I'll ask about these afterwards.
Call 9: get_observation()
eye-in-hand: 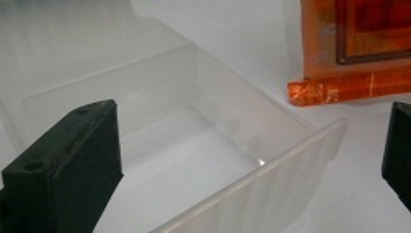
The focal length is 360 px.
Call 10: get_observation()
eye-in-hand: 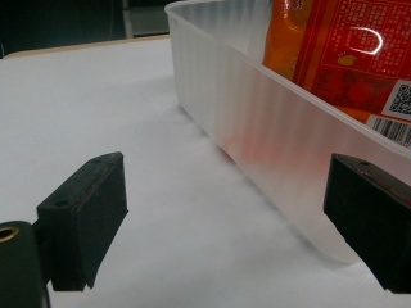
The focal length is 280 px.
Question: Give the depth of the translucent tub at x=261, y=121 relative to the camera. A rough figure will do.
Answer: 18 cm

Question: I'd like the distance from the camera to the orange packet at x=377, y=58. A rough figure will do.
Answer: 19 cm

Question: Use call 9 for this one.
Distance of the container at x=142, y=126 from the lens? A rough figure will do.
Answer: 29 cm

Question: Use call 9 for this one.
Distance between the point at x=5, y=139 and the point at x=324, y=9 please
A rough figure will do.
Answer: 27 cm

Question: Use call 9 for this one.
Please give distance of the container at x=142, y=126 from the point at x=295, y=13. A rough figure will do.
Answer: 15 cm

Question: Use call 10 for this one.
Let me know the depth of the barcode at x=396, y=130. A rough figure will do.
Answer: 20 cm

